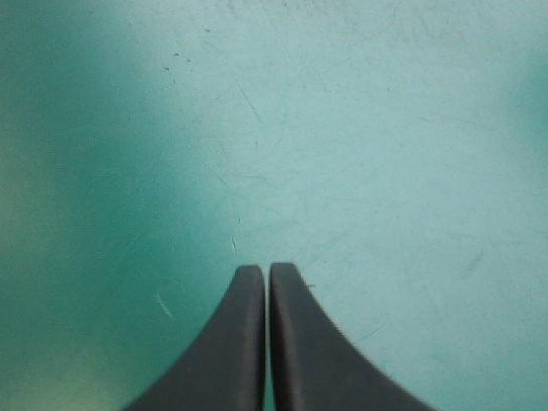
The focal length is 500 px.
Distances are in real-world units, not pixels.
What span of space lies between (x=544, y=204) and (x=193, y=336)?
21.4 cm

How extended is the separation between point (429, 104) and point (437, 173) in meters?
0.045

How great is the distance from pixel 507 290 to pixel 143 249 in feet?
0.676

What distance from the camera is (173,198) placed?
0.300 m

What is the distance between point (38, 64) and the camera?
1.060 ft

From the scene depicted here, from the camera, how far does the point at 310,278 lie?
28.8 centimetres

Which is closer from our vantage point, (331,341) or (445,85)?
(331,341)

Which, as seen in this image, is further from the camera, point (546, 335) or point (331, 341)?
point (546, 335)

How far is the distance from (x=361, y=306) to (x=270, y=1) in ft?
0.674

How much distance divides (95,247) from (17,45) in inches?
5.95

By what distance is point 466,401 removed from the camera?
0.895 ft

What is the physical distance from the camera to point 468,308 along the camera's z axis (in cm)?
28.4

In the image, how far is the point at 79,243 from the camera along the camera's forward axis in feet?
0.968

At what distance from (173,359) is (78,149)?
0.140 m

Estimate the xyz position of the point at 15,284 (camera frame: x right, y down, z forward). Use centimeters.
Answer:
(-14.8, 4.5, 28.9)

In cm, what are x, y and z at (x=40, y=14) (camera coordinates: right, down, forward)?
(-15.9, -13.0, 33.1)

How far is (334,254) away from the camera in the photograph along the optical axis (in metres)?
0.291

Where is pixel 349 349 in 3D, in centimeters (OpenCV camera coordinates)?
(1.2, 2.3, 8.2)

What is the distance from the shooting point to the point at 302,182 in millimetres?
302

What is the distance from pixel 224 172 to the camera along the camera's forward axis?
304 millimetres

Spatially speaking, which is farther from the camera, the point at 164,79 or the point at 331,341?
the point at 164,79
